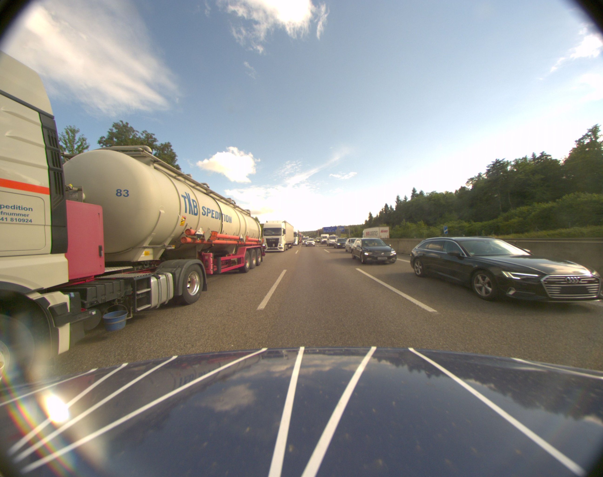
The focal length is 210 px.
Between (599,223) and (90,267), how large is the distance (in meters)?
47.0

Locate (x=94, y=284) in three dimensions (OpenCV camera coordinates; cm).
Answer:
(-313, 65, 318)

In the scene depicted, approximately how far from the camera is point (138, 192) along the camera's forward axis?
4067 millimetres

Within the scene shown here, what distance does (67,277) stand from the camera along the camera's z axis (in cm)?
273

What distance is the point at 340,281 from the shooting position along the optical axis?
26.5ft

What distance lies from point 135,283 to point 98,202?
5.41 ft

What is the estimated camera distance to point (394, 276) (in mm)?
8750

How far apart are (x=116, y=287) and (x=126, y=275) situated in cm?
75

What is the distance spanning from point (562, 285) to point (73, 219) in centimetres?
815

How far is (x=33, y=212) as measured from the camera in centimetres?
225

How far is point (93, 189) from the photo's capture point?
151 inches

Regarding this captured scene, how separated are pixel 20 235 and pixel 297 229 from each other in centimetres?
4918

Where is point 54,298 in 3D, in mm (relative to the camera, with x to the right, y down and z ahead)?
(-2823, 650, 2405)

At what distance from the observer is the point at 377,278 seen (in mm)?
8558

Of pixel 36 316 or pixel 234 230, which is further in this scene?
pixel 234 230

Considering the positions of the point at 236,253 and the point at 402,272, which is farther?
the point at 236,253

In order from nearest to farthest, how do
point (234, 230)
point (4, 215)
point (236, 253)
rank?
point (4, 215) → point (234, 230) → point (236, 253)

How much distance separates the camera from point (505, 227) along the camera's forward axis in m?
39.9

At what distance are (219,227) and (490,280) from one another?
7.76 metres

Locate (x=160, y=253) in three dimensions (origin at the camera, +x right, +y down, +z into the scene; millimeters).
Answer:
(-3344, 294, 4984)

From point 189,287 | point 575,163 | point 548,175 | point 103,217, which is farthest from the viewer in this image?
point 548,175

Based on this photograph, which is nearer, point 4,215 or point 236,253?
point 4,215

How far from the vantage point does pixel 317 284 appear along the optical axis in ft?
25.4
